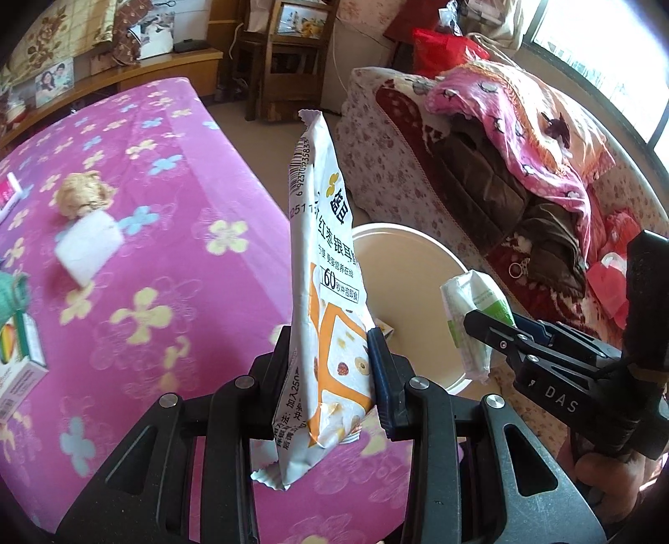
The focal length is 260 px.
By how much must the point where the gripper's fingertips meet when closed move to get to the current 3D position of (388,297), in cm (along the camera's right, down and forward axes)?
(11.5, 1.4, 37.8)

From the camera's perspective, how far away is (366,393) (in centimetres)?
8.4

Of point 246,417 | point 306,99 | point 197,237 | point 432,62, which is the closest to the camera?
point 246,417

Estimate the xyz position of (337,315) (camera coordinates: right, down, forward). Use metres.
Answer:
(0.002, 0.015, 0.094)

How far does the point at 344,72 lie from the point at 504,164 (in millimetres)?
1186

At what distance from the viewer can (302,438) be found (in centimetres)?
6.2

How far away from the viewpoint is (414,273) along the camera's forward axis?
436 mm

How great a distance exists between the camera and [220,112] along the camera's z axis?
3.901 feet

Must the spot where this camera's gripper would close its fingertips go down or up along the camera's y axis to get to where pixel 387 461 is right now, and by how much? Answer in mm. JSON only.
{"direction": "down", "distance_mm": 89}

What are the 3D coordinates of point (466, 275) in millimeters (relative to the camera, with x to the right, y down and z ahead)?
(104, 1, 179)

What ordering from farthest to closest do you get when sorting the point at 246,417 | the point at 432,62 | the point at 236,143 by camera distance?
1. the point at 236,143
2. the point at 432,62
3. the point at 246,417

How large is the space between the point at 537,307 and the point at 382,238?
1.357 feet

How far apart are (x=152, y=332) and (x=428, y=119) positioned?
2.259 feet

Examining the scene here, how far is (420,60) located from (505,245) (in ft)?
2.450

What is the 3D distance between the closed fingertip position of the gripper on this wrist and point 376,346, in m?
0.037

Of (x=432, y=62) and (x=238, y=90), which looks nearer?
(x=432, y=62)

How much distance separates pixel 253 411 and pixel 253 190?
22.0 cm

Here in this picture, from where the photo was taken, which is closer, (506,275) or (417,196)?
(506,275)

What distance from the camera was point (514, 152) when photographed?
0.438m

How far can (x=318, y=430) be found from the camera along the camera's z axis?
0.208 ft

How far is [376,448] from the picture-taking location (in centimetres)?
13.8

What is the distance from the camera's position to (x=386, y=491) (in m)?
0.120

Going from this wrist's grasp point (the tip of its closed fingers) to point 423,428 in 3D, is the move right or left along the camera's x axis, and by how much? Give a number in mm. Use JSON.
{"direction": "right", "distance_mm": 25}

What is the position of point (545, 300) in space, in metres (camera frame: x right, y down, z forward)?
(0.479, 0.060, 0.427)

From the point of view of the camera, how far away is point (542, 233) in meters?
0.417

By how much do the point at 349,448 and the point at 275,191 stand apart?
89.2 centimetres

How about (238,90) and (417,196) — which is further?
(238,90)
